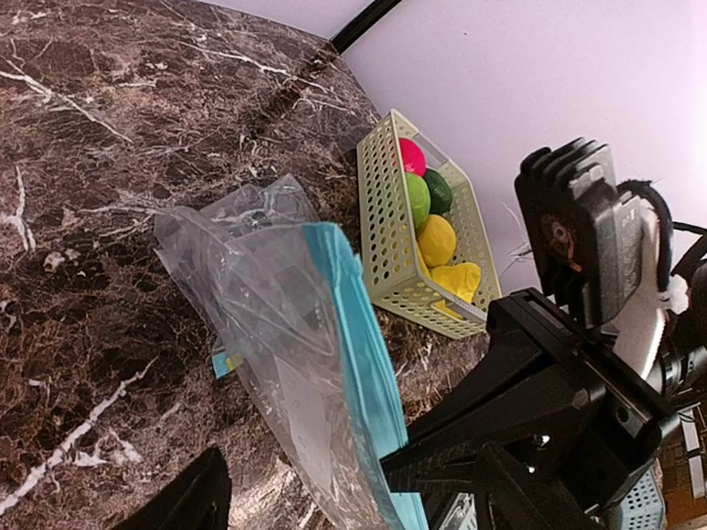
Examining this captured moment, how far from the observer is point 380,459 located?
0.404ft

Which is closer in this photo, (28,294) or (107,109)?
(28,294)

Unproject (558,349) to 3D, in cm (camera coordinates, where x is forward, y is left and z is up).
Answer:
(12.7, -8.2, -3.2)

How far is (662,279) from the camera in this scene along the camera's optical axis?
0.290 feet

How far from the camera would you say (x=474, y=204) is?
592 millimetres

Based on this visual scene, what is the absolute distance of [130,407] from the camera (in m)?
0.205

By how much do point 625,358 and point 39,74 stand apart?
44.4 centimetres

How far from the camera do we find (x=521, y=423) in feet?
0.360

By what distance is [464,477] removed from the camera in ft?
0.406

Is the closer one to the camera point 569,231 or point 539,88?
point 569,231

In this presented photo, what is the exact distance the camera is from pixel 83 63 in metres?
0.269

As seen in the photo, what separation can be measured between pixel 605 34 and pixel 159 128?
0.724m

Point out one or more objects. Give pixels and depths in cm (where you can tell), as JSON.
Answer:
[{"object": "red ball", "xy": [411, 157]}, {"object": "light green ball", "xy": [417, 199]}, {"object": "pale green slatted basket", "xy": [388, 236], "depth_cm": 41.4}]

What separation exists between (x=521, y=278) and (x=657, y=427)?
0.648 meters

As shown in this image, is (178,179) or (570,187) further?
(178,179)

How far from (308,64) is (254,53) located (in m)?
0.126

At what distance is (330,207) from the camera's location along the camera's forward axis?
1.466 ft

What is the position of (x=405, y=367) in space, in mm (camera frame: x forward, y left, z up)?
(418, -70, -114)
